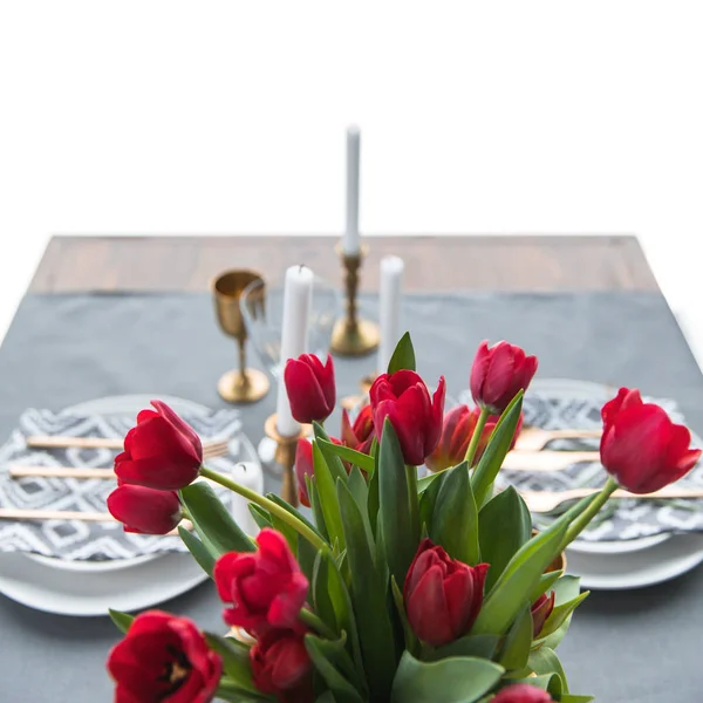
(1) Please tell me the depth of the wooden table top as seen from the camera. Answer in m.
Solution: From the look of it, the wooden table top is 1.9 metres from the camera.
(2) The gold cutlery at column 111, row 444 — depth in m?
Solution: Looking through the camera, the gold cutlery at column 111, row 444 is about 1.5 metres away.
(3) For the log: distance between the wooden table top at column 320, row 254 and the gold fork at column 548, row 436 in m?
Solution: Measured point to point, the wooden table top at column 320, row 254 and the gold fork at column 548, row 436 are 0.5 metres apart.
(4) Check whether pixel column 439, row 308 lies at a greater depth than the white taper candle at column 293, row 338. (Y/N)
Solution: Y.
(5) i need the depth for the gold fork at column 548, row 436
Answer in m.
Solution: The depth of the gold fork at column 548, row 436 is 1.5 metres.
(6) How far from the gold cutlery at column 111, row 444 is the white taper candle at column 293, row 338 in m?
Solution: Taking depth into account, the white taper candle at column 293, row 338 and the gold cutlery at column 111, row 444 are 0.3 metres apart.
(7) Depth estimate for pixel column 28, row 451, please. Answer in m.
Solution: Looking through the camera, pixel column 28, row 451 is about 1.5 metres away.
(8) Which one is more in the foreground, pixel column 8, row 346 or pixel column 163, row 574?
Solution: Weighing pixel column 8, row 346 against pixel column 163, row 574 for camera distance, the nearer is pixel column 163, row 574.
